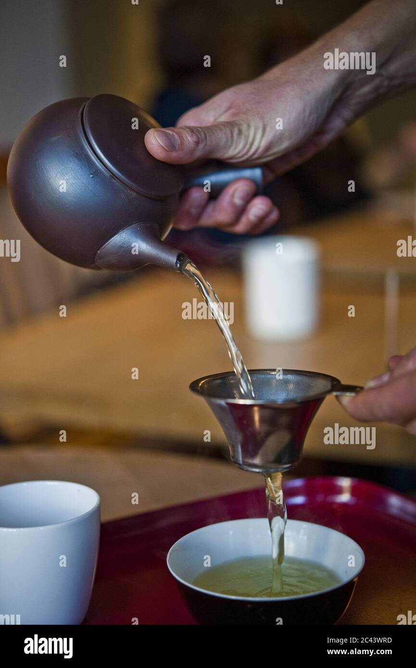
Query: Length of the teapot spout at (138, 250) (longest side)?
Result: 49 mm
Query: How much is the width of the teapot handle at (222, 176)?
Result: 22 mm
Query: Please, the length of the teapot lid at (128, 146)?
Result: 70 mm
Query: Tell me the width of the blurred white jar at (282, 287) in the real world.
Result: 78 mm
